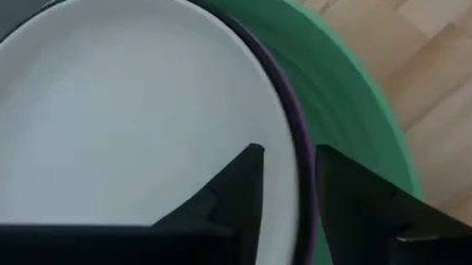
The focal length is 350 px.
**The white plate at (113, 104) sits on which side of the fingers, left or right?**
left

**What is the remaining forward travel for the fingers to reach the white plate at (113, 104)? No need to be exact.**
roughly 8 centimeters

